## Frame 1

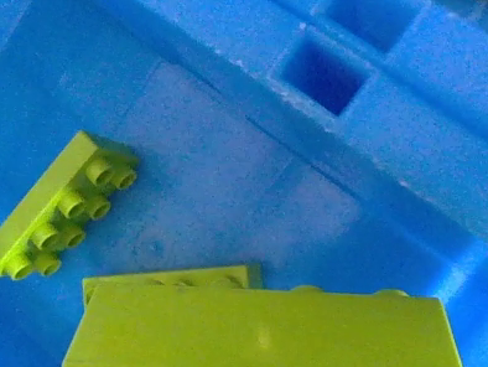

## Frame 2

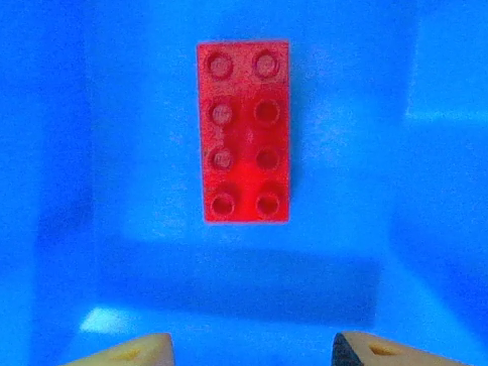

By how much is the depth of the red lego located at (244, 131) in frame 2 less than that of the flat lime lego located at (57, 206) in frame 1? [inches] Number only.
1.3
